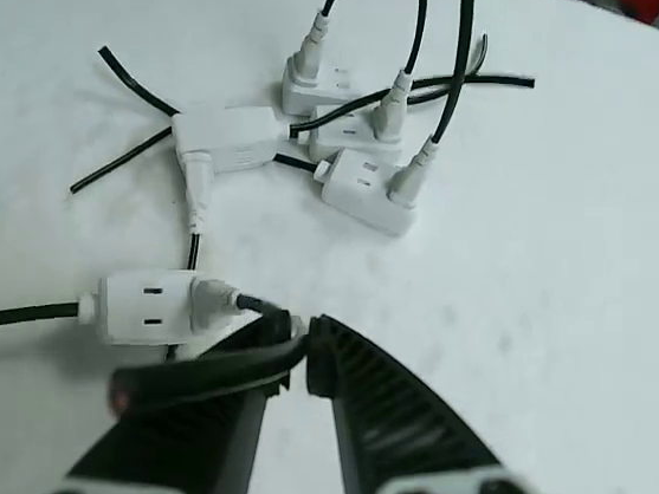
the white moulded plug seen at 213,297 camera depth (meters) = 0.191
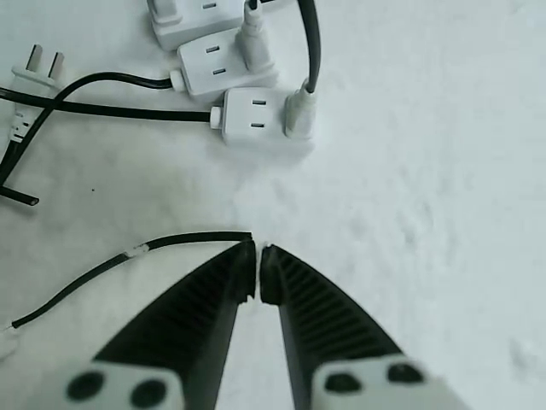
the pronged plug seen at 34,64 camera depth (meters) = 0.217
